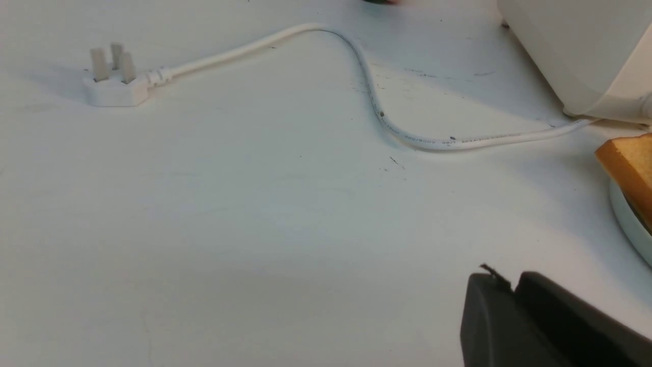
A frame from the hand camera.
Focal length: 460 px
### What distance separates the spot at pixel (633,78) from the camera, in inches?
The camera is 13.8 in from the spot at pixel (633,78).

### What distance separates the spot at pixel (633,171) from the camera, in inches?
The camera is 12.1 in from the spot at pixel (633,171).

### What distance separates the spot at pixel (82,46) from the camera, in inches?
The camera is 13.5 in from the spot at pixel (82,46).

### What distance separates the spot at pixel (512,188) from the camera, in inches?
The camera is 12.9 in from the spot at pixel (512,188).

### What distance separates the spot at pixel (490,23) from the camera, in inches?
The camera is 20.7 in from the spot at pixel (490,23).

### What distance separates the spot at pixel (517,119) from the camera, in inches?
The camera is 15.5 in from the spot at pixel (517,119).

